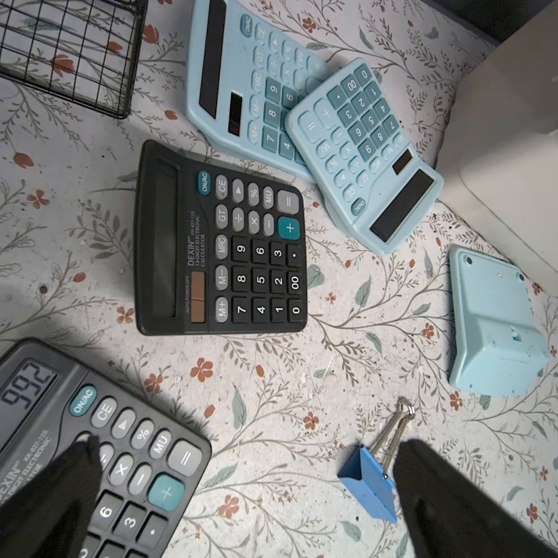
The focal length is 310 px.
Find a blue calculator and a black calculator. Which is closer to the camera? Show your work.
Blue calculator: pixel (378, 184), depth: about 29.0 cm
Black calculator: pixel (220, 225), depth: about 23.2 cm
Depths: 23.2 < 29.0
Answer: black calculator
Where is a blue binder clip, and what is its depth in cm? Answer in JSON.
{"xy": [362, 475], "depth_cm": 25.3}
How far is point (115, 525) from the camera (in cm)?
18.9
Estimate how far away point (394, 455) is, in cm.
28.9
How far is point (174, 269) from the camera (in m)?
0.211
